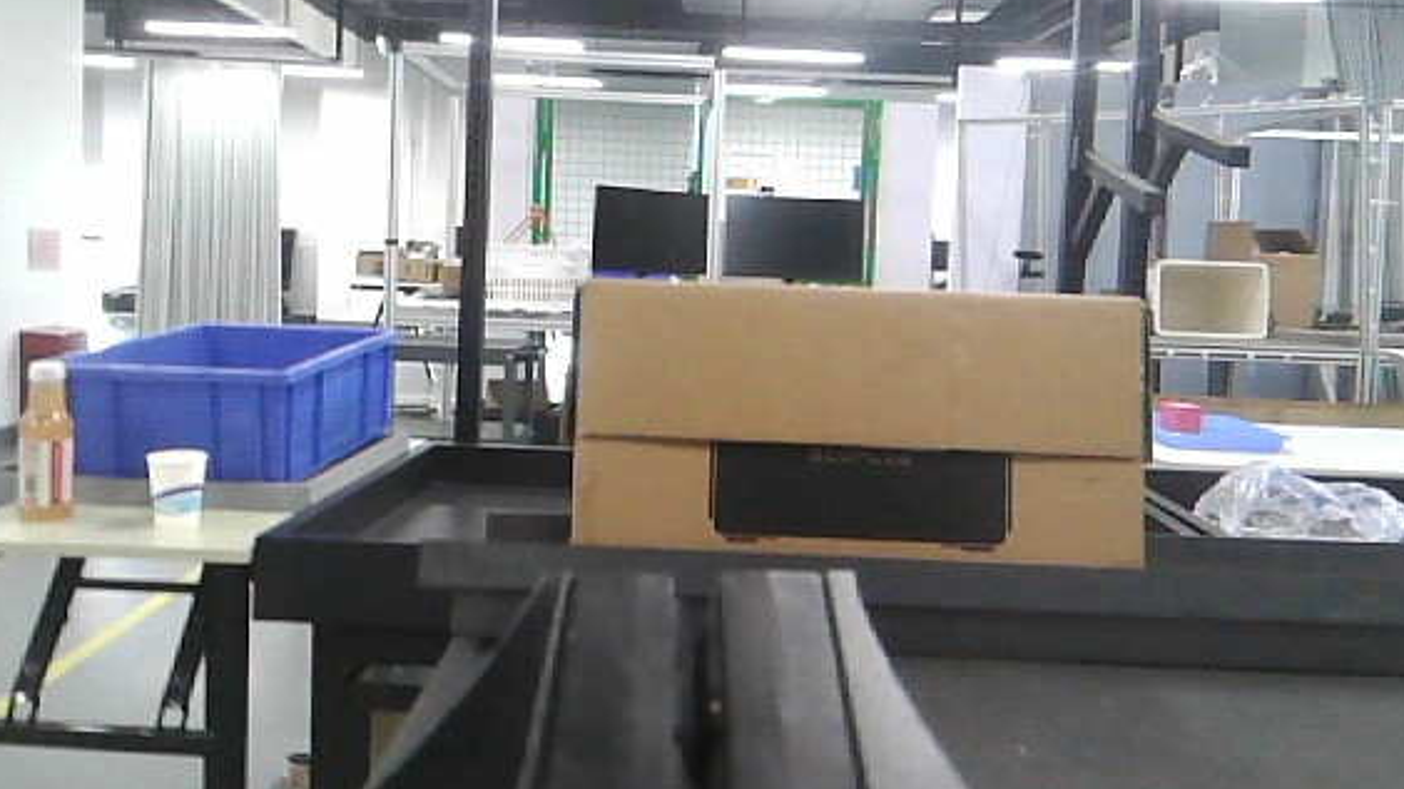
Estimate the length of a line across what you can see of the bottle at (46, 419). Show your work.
Physical size ~ 18.9 cm
Edge pixels: (46, 362), (46, 518)
Size in the image = 518 - 362 = 156 px
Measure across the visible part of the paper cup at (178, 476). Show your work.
Physical size ~ 8.0 cm
Edge pixels: (176, 448), (181, 515)
Size in the image = sqrt((181 - 176)**2 + (515 - 448)**2) = 67 px
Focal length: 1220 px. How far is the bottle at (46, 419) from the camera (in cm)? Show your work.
Distance = focal length * physical size / size in the image = 1220 * 18.9 / 156 = 147.8 cm
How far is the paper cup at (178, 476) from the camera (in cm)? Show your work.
Distance = focal length * physical size / size in the image = 1220 * 8.0 / 67 = 145.7 cm
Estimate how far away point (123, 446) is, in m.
1.562
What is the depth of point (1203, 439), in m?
2.273
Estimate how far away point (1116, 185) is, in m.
1.736
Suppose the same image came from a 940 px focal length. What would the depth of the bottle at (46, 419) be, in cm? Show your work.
Distance = focal length * physical size / size in the image = 940 * 18.9 / 156 = 113.9 cm
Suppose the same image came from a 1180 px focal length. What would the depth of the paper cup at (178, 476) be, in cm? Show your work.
Distance = focal length * physical size / size in the image = 1180 * 8.0 / 67 = 140.9 cm
